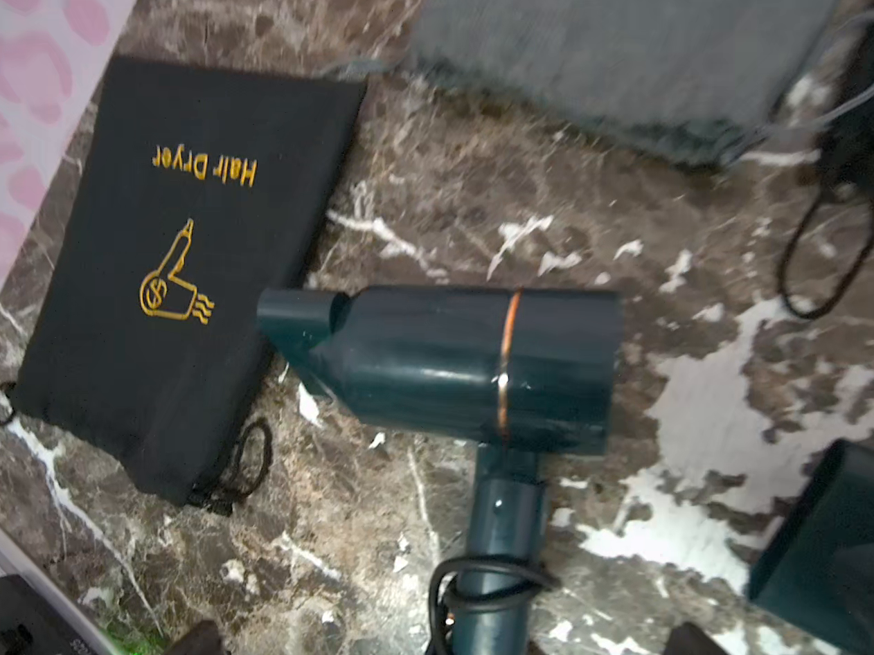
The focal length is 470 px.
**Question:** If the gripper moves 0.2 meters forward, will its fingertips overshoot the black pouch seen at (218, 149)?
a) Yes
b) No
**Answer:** b

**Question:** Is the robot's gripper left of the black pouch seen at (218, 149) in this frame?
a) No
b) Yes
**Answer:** a

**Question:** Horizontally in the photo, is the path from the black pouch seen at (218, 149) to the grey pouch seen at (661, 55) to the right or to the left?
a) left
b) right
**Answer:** b

